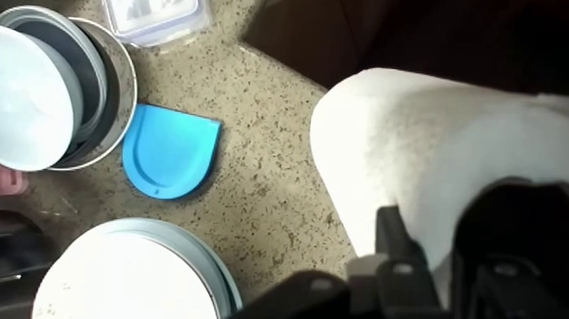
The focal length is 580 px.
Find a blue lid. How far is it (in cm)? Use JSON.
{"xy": [172, 139], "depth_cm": 67.2}
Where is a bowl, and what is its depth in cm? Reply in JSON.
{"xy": [9, 93], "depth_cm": 62.9}
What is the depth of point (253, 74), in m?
0.664
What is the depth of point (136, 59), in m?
0.687
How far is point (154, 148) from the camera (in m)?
0.674
